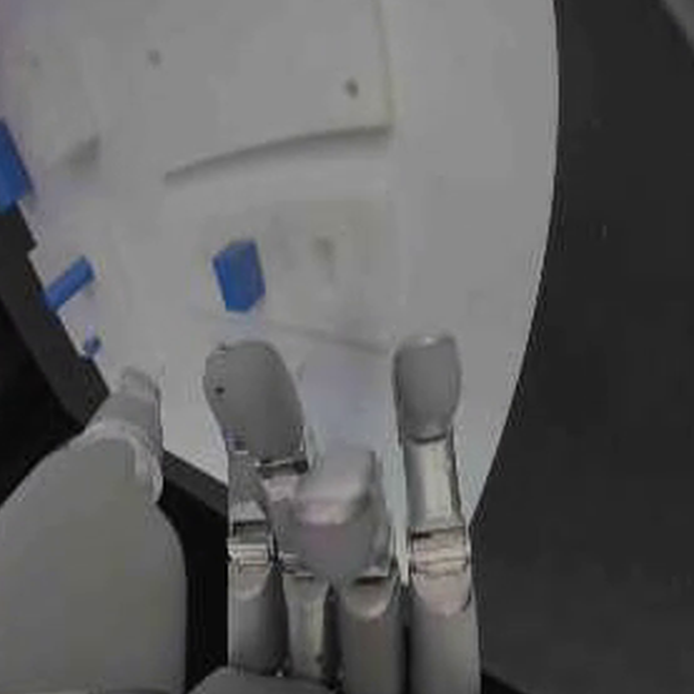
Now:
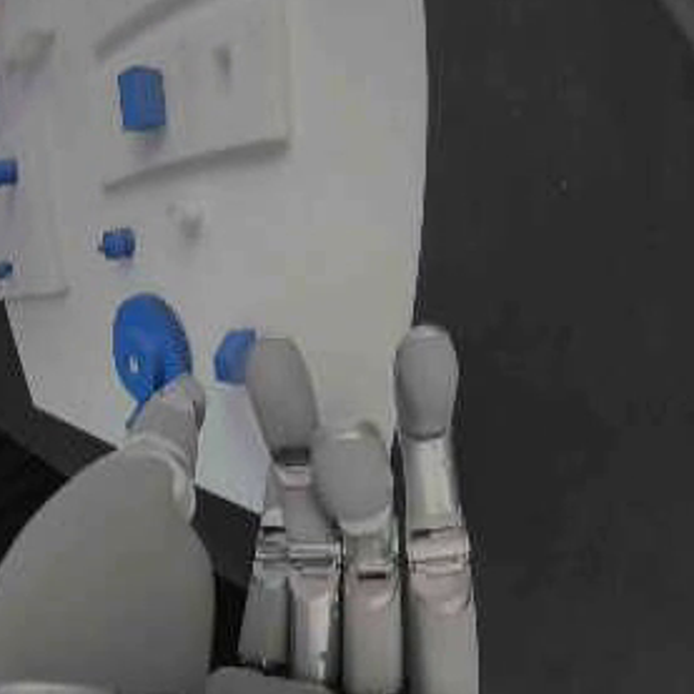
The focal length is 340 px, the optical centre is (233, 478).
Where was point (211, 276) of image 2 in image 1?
[316, 408]
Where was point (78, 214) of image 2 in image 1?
[169, 317]
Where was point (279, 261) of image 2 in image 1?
[380, 417]
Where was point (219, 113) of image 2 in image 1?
[323, 298]
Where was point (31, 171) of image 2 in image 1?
[107, 275]
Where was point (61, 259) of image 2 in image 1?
[155, 347]
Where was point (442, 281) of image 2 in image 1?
[518, 456]
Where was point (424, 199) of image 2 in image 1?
[513, 400]
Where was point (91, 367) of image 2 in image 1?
[196, 427]
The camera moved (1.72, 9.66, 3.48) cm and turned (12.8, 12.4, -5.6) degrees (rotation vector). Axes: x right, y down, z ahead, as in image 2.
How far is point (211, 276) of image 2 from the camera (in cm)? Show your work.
In image 1: (316, 408)
Lens distortion: too large to triangulate
Estimated depth ≈ 16.2 cm
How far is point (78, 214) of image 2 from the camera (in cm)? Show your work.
In image 1: (169, 317)
Lens distortion: too large to triangulate
Estimated depth ≈ 18.7 cm
